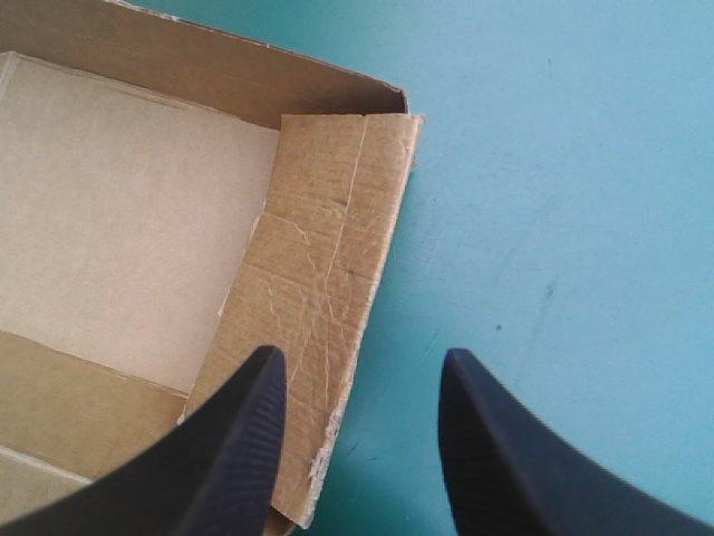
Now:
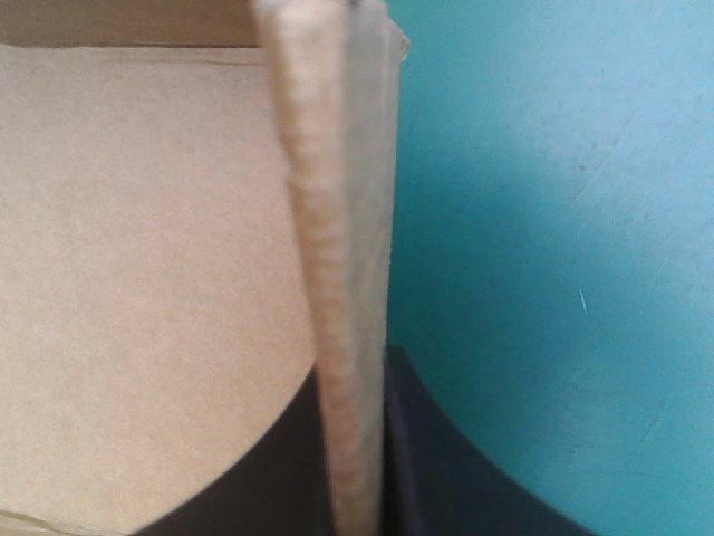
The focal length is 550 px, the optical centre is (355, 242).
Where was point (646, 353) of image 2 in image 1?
[428, 286]
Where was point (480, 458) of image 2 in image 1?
on the gripper
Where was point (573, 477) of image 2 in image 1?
[382, 378]
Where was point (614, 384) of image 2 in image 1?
[409, 309]
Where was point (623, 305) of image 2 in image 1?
[415, 254]
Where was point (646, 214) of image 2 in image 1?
[429, 196]
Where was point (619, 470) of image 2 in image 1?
[411, 368]
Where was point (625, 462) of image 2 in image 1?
[415, 362]
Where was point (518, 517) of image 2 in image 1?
on the gripper
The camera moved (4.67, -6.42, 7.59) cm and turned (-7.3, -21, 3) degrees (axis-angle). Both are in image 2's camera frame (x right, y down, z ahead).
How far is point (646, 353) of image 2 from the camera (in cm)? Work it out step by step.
Match in image 1: (428, 286)
Lens distortion: small
With the camera's turn undone = (428, 286) rotated by (7.3, 21, -3) degrees = (655, 206)
Shift in y = 206 - 353 = -147 px
Pixels from centre = 206 - 242 = -36 px
Depth = (focal length · move down - pixels from centre · move ahead) / shift = (550 · (-6.42) - (-36) · 7.59) / (-147) = (-3531 - (-273.24)) / (-147) = -3257.76 / (-147) = 22.2 cm
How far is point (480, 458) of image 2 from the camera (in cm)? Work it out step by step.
Match in image 1: it moves with the camera, so can't triangulate
Depth by eye ≈ 7.9 cm
